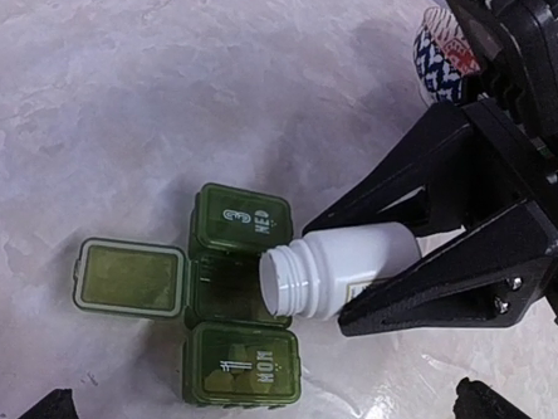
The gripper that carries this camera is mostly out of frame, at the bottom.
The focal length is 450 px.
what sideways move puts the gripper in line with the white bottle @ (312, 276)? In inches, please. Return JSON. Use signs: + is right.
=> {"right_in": 0.6}
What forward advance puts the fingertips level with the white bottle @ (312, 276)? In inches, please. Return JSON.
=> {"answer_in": 2.3}
